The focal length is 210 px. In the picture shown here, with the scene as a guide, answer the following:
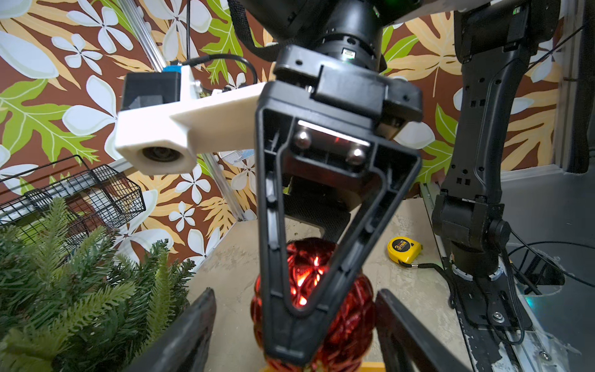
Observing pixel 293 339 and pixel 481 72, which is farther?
pixel 481 72

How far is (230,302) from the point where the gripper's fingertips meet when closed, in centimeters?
51.7

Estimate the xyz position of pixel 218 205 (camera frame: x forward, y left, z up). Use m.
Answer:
(0.886, 0.328, -0.084)

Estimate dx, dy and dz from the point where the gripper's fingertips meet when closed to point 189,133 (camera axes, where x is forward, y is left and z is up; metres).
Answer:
(0.018, 0.058, 0.076)

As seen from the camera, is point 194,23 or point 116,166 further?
point 194,23

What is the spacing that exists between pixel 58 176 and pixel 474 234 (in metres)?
0.83

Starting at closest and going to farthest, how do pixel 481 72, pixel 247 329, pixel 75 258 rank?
pixel 75 258 → pixel 481 72 → pixel 247 329

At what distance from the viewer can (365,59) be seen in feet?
0.39

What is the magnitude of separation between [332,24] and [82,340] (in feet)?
1.08

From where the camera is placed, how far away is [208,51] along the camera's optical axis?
2.184 ft

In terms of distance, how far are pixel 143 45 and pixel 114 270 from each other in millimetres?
781

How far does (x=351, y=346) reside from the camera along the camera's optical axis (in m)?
0.08

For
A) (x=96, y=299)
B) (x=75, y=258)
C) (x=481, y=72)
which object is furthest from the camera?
(x=481, y=72)

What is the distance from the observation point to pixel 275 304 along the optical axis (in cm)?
6.7

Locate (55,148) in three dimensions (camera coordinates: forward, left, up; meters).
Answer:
(0.485, 0.562, 0.076)

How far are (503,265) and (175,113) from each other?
0.49 meters

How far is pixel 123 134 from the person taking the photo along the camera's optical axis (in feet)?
0.33

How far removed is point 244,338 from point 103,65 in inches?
30.66

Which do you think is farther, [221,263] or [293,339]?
[221,263]

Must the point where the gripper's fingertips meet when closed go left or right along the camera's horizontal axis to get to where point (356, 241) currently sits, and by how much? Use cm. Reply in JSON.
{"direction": "right", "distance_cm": 2.2}

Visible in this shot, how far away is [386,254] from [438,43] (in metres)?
0.46

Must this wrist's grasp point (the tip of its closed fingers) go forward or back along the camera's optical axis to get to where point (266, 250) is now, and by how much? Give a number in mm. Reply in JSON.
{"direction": "back", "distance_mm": 24}

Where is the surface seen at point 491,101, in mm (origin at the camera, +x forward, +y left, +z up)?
(269, -253, 100)

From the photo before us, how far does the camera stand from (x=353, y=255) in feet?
0.24

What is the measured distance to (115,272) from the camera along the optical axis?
234 millimetres

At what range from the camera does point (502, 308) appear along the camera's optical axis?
301mm

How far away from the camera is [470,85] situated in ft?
0.96
